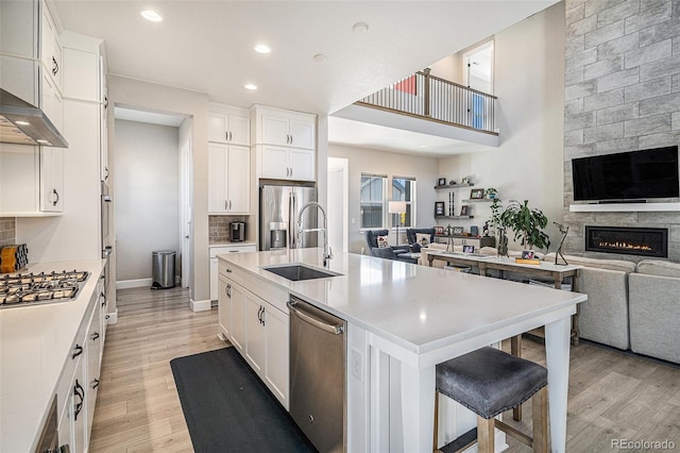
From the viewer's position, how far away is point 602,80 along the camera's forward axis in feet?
17.5

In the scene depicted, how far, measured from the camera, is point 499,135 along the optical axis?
796cm

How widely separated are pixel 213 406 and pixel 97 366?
772mm

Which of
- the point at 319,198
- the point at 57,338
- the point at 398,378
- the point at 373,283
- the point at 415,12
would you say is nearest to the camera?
the point at 57,338

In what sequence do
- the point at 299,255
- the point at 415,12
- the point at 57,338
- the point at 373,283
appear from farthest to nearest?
1. the point at 299,255
2. the point at 415,12
3. the point at 373,283
4. the point at 57,338

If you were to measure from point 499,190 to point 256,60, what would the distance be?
21.8ft

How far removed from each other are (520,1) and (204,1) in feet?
7.81

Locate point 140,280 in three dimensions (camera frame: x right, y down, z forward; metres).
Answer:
(-3.49, 0.94, 5.79)

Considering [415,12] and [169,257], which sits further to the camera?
[169,257]

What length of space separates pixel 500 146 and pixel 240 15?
704cm

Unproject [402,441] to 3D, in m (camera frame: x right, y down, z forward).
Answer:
(0.27, 0.93, 1.42)

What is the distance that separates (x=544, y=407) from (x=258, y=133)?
14.8ft

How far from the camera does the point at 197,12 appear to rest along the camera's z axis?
8.63 ft

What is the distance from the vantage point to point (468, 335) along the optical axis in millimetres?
1205

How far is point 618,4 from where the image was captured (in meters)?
5.11

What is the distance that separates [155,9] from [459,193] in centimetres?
800

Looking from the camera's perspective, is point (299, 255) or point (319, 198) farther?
point (319, 198)

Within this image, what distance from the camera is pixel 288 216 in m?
5.01

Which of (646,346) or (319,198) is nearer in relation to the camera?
(646,346)

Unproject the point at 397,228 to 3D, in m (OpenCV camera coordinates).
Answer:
(1.53, 0.04, 8.73)

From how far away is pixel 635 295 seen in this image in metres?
3.02

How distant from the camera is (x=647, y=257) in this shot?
497 centimetres

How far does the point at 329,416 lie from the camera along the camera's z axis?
161 centimetres
